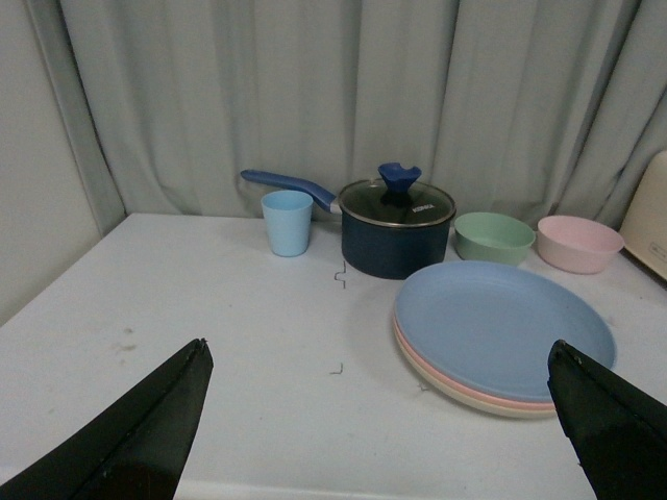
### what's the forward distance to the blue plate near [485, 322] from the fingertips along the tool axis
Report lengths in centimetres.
30.6 cm

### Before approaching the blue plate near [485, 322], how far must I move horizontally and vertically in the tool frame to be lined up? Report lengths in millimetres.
171 mm right, 242 mm down

